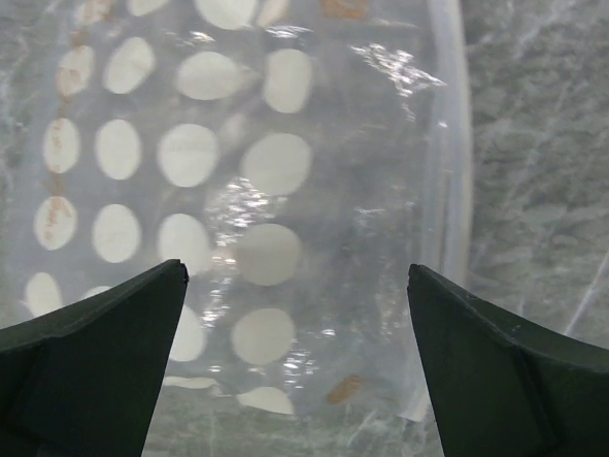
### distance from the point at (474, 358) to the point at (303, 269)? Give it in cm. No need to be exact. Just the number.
10

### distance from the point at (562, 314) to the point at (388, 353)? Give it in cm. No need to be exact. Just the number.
14

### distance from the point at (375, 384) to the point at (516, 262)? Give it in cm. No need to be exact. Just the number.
13

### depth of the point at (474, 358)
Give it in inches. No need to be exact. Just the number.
3

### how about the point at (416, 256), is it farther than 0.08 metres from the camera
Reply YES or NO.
YES

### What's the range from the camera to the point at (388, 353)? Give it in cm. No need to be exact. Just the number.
21

